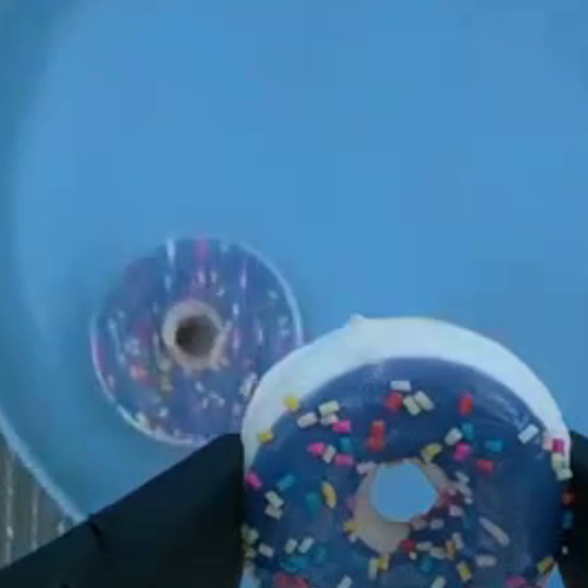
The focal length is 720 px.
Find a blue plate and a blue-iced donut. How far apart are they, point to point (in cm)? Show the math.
Blue plate: pixel (476, 120), depth ≈ 15.4 cm
Blue-iced donut: pixel (197, 327), depth ≈ 13.8 cm
Gap across the image ≈ 7.3 cm
Depth gap = 15.4 - 13.8 = 1.6 cm
Distance = √(gap across the image² + depth gap²) = √(7.3² + 1.6²) = 7.5 cm
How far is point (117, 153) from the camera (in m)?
0.15
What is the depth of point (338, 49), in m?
0.15
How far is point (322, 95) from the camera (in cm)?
15.3
